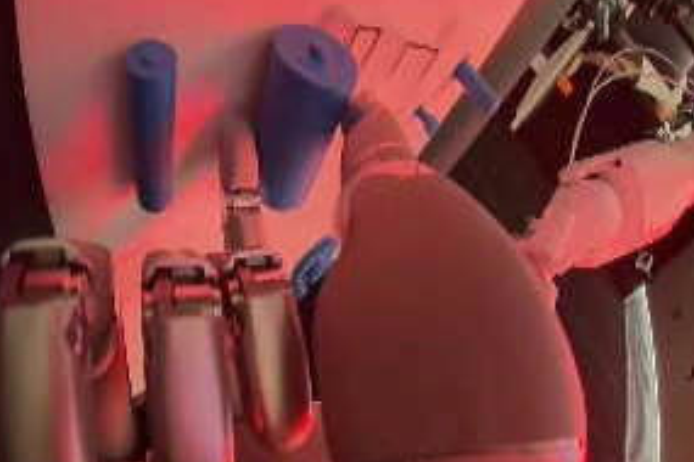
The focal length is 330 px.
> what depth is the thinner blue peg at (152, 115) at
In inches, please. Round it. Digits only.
3
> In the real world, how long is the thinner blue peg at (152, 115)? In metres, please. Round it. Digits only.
0.05
